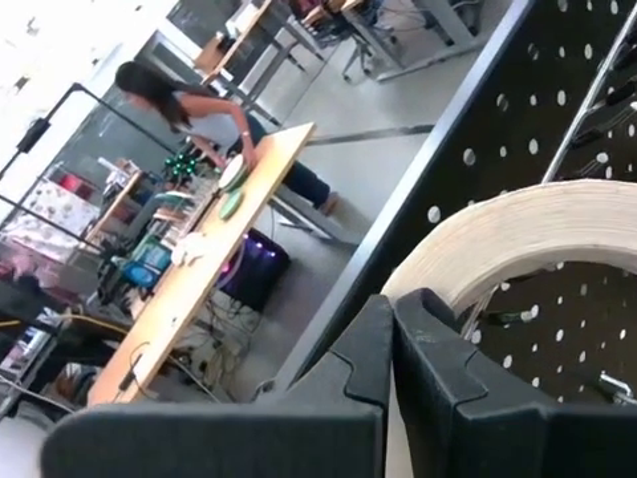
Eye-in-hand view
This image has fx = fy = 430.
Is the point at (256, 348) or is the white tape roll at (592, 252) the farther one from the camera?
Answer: The point at (256, 348) is deeper.
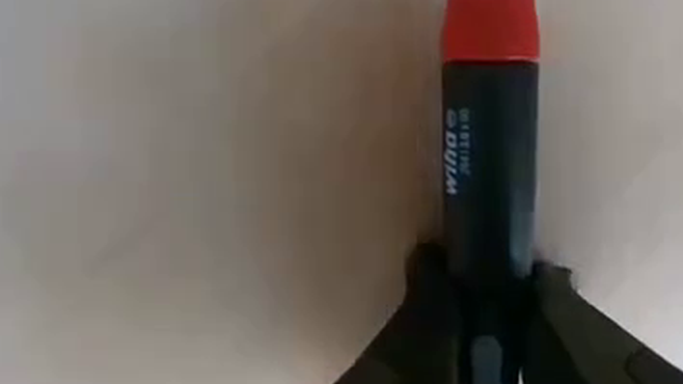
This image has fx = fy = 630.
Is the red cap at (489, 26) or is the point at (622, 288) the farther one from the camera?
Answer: The point at (622, 288) is deeper.
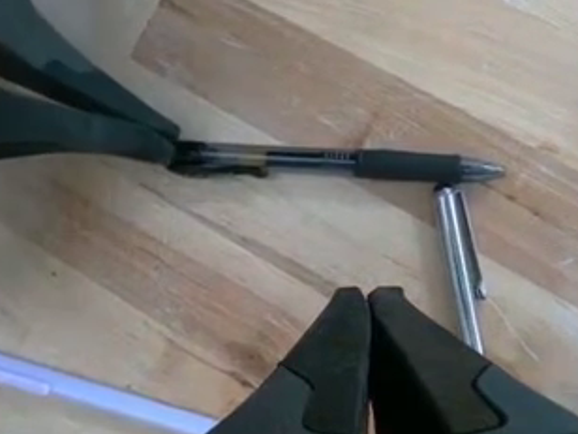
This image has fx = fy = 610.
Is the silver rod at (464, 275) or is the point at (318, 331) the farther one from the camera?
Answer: The silver rod at (464, 275) is deeper.
